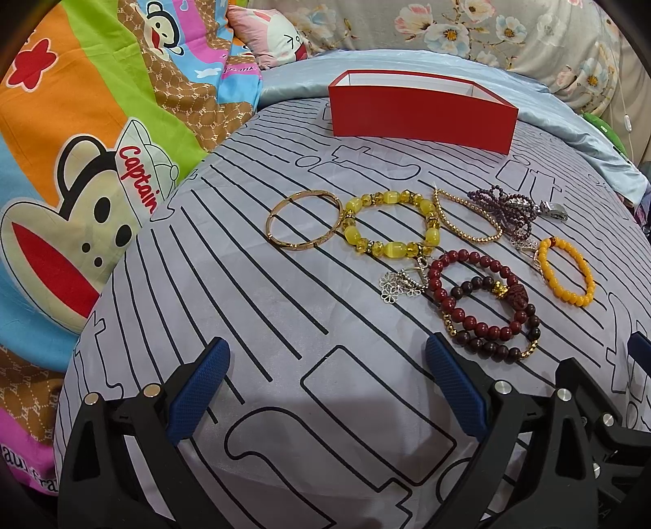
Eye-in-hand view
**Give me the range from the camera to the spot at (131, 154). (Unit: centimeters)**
The camera is 18.8 centimeters from the spot at (131, 154).

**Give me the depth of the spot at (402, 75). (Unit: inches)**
Around 12.7 inches.

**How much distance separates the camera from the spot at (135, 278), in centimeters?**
Its depth is about 16.1 centimeters.

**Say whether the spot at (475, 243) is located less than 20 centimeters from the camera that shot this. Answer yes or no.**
Yes.

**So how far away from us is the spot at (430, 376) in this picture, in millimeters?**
It's roughly 103 millimeters from the lens.

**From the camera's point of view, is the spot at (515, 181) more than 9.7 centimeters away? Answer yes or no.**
Yes.

